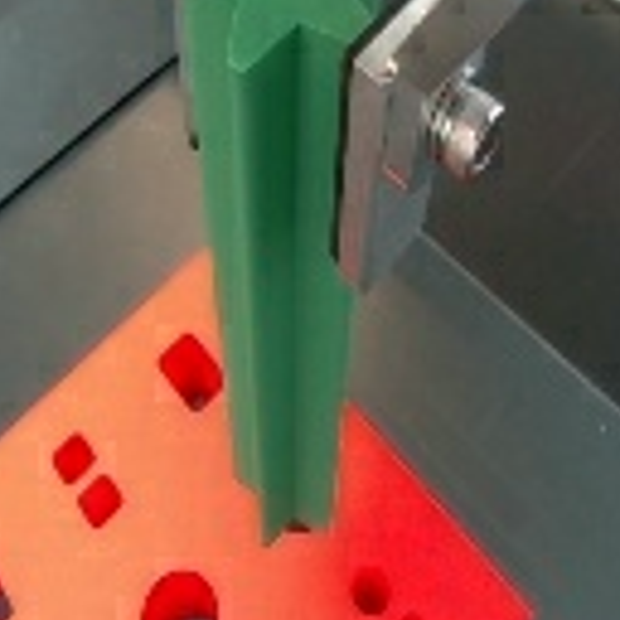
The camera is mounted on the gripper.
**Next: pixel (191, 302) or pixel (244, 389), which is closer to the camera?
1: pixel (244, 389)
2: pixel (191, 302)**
1

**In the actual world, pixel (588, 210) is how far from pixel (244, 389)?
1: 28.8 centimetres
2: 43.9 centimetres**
1

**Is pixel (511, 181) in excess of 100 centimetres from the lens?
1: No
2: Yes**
1

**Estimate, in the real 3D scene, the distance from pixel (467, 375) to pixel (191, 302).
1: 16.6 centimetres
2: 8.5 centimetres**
1

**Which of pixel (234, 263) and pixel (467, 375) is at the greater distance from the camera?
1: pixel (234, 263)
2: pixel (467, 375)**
2

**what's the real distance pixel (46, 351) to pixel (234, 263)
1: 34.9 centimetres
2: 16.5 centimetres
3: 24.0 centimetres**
1

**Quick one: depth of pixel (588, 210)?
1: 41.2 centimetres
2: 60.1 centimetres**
1

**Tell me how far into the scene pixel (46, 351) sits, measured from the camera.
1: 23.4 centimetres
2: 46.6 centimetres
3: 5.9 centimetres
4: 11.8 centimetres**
2

